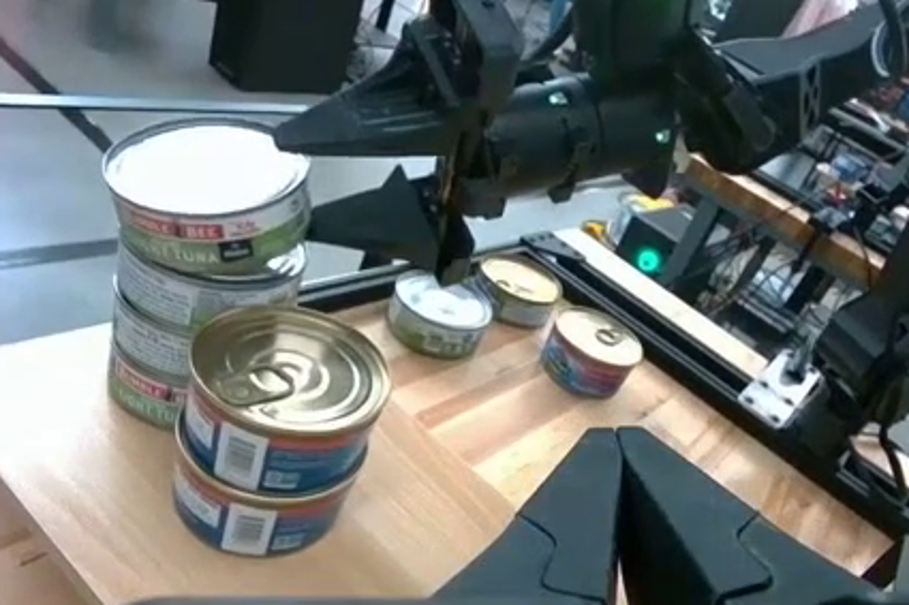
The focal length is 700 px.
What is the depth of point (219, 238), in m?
0.298
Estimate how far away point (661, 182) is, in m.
0.407
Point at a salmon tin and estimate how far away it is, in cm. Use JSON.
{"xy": [251, 524], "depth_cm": 29.9}
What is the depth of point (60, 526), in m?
0.292
